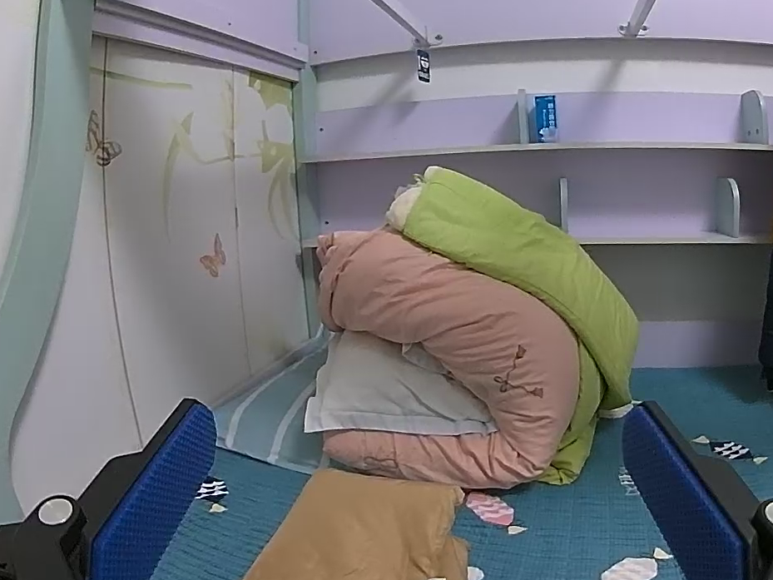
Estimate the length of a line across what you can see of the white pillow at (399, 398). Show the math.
Real size ≈ 16.1 cm
Endpoints: (399, 433), (400, 347)
Apparent size = sqrt((400 - 399)^2 + (433 - 347)^2) = 86 px
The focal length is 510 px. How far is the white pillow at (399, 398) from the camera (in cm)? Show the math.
Depth = focal length * real size / apparent size = 510 * 16.1 / 86 = 95.5 cm
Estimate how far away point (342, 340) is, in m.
1.02
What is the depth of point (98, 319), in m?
0.77
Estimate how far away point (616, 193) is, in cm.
125.6
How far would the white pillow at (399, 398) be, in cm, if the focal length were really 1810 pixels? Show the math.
Depth = focal length * real size / apparent size = 1810 * 16.1 / 86 = 338.8 cm
